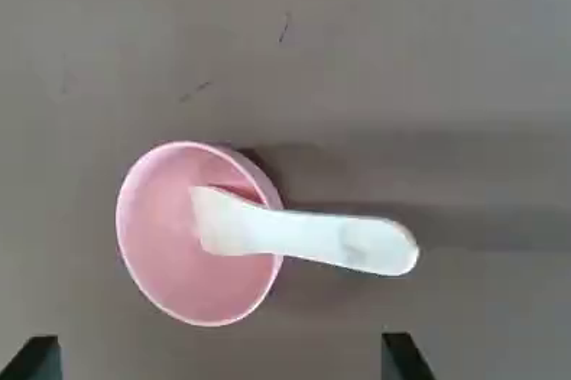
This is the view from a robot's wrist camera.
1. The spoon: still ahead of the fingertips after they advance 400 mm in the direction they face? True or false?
false
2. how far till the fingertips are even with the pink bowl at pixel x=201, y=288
about 217 mm
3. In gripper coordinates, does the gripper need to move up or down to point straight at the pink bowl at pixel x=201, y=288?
down
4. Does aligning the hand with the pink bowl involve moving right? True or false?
false
